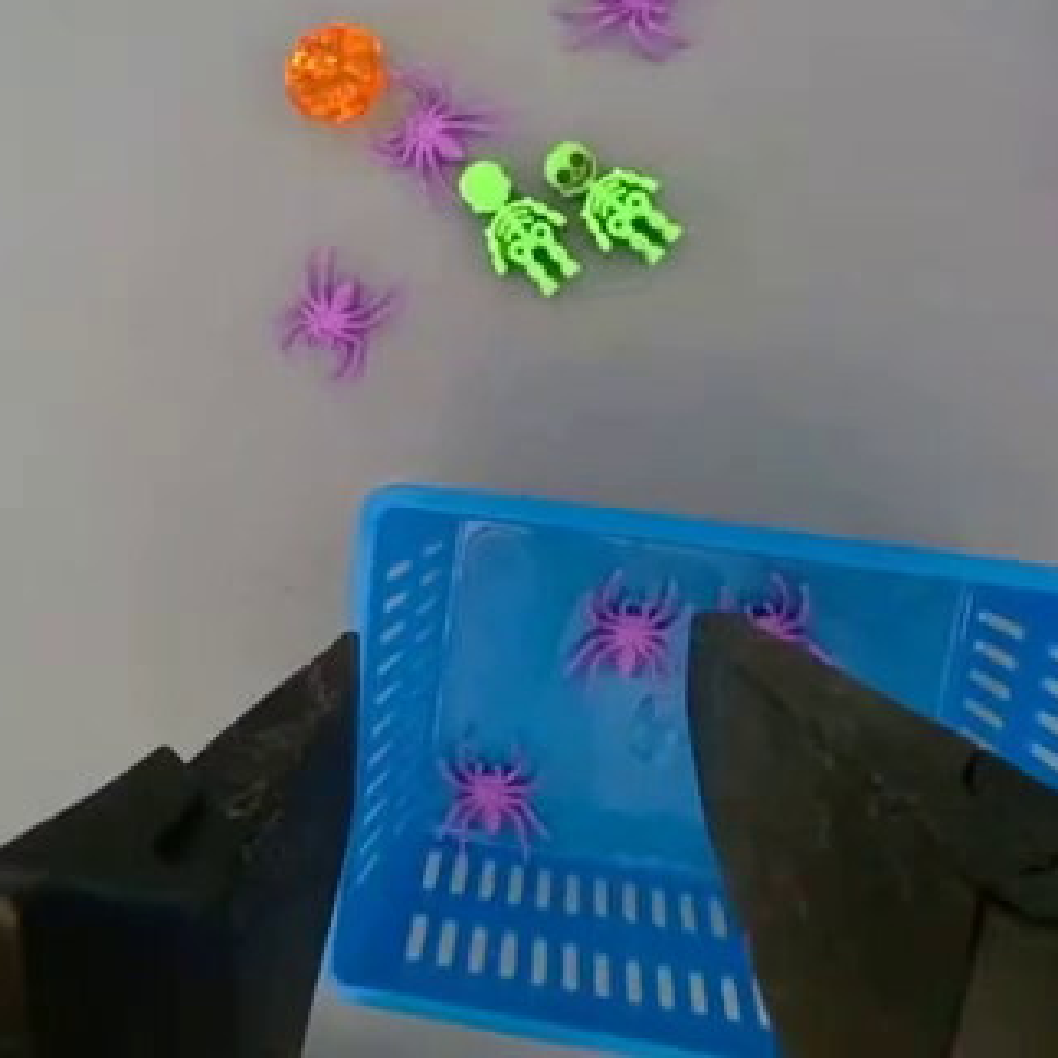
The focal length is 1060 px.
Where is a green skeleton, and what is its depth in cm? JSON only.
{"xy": [620, 207], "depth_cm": 24.0}
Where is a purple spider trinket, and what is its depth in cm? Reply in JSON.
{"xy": [627, 643], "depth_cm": 26.2}
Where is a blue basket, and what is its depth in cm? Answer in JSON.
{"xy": [568, 941], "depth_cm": 24.7}
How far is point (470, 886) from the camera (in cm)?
26.0
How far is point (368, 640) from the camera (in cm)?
21.1
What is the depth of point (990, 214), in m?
0.24
